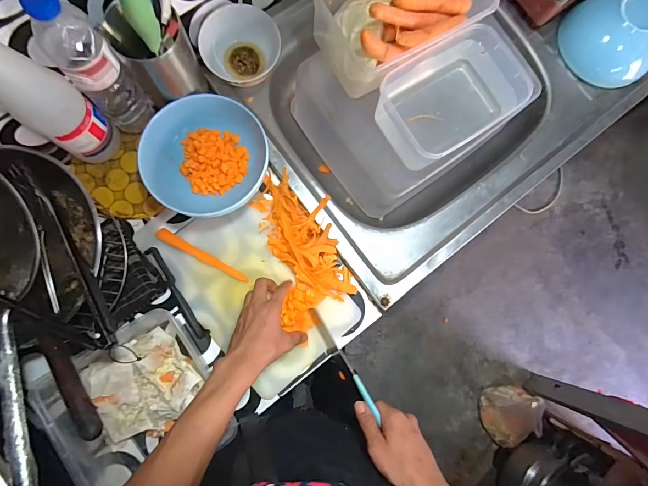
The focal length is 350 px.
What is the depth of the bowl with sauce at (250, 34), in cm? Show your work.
Edge pixels: (198, 45), (281, 45)
Real size ~ 12.8 cm
Size in pixels = 281 - 198 = 83 px
Distance from the camera = focal length * real size / size in pixels = 350 * 12.8 / 83 = 54.0 cm
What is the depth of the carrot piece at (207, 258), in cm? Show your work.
Edge pixels: (157, 231), (246, 282)
Real size ~ 15.8 cm
Size in pixels = sqrt((246 - 157)**2 + (282 - 231)**2) = 103 px
Distance from the camera = focal length * real size / size in pixels = 350 * 15.8 / 103 = 53.7 cm
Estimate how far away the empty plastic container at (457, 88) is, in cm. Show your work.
Edge pixels: (383, 135), (521, 54)
Real size ~ 23.8 cm
Size in pixels = sqrt((521 - 383)**2 + (135 - 54)**2) = 160 px
Distance from the camera = focal length * real size / size in pixels = 350 * 23.8 / 160 = 52.1 cm
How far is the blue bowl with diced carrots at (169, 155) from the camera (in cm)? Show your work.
Edge pixels: (137, 155), (268, 155)
Real size ~ 19.2 cm
Size in pixels = 268 - 137 = 131 px
Distance from the camera = focal length * real size / size in pixels = 350 * 19.2 / 131 = 51.3 cm
